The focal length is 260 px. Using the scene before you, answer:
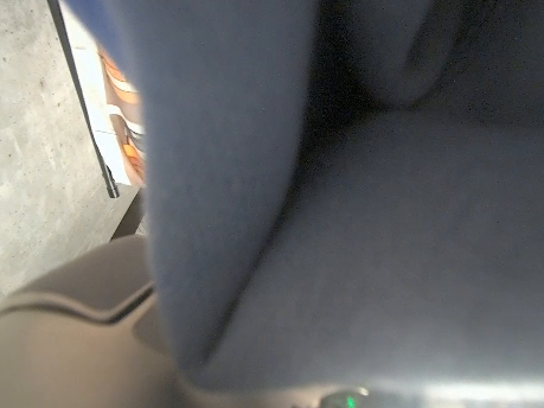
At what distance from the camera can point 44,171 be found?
836 millimetres

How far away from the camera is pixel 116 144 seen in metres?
0.593

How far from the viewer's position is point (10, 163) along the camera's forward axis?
0.720 meters

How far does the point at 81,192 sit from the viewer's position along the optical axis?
103.4cm

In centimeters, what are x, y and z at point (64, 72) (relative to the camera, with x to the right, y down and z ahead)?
(-56.1, -33.2, 83.0)

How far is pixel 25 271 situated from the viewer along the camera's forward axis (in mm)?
836

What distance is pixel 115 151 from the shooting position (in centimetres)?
60.3

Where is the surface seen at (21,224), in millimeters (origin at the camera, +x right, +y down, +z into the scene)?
(-645, 53, 793)

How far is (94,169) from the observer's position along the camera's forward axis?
1.082 m

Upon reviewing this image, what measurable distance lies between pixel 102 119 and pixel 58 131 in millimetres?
418

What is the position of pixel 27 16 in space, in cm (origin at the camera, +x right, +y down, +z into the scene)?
(-52.9, -38.2, 68.2)

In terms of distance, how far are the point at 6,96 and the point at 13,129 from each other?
0.234ft

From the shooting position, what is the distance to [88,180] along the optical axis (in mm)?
1062

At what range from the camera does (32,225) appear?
829mm
